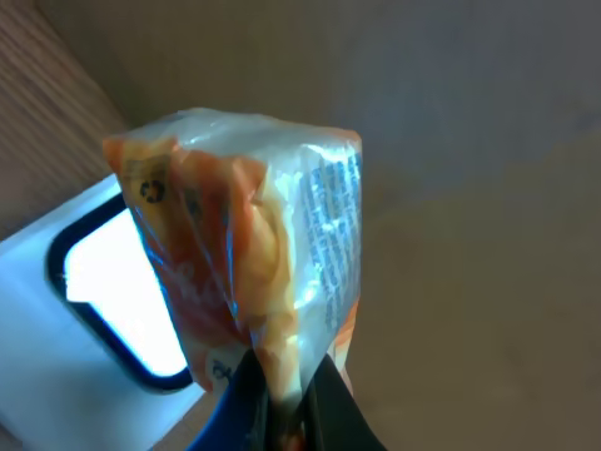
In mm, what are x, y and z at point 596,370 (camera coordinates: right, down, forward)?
(160, 78, 218)

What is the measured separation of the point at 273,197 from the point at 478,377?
24.5 cm

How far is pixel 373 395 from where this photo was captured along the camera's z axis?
0.311 m

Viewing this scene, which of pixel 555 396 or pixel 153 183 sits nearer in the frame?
pixel 153 183

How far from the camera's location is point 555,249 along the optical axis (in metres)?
0.193

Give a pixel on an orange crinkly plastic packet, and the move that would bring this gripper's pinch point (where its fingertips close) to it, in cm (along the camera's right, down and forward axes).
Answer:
[241,238], offset (-1.0, -3.2, -2.6)

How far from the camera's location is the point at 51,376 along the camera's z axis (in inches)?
5.37

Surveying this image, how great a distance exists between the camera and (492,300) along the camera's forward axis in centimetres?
22.3

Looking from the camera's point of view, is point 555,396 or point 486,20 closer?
point 486,20

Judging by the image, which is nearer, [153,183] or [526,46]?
[153,183]

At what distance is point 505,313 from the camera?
0.736ft

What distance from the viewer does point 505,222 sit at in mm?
197

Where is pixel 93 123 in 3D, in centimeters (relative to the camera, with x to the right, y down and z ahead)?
(-12.0, -5.9, 23.3)

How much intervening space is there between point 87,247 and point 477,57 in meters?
0.166

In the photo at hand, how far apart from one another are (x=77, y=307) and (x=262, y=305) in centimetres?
9.1

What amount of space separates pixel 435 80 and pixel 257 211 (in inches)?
5.57

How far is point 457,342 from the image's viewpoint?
0.250 m

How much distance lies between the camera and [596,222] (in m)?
0.178
